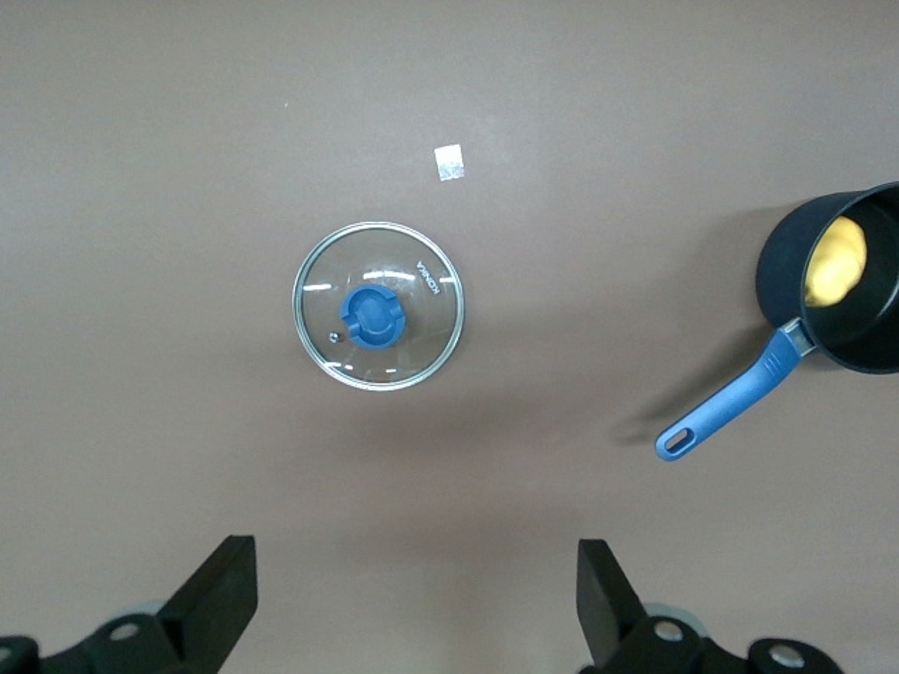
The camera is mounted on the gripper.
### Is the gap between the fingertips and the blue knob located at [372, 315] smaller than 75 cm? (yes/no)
yes

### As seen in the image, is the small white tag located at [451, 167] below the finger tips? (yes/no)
no

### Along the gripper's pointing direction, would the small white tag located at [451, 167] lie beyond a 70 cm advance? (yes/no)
no

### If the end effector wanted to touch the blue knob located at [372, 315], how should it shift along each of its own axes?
left 6.4 cm, up 5.8 cm, forward 33.9 cm

